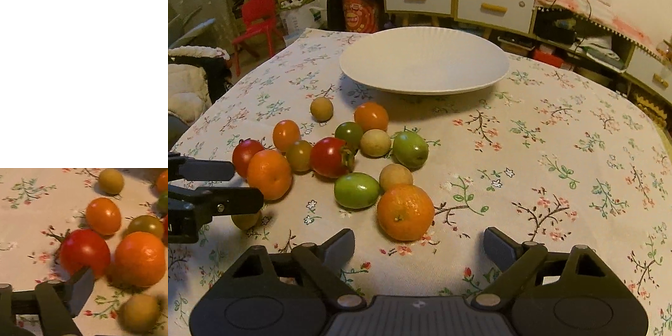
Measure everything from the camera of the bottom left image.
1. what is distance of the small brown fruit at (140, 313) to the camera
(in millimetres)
~160 mm
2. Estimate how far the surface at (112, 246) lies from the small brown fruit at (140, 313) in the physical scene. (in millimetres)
~72 mm
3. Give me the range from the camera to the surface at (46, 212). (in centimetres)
~23.2 cm
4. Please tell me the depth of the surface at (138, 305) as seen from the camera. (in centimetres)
~16.3 cm
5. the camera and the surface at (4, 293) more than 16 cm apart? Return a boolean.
False
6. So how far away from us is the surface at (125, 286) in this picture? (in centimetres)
~19.0 cm
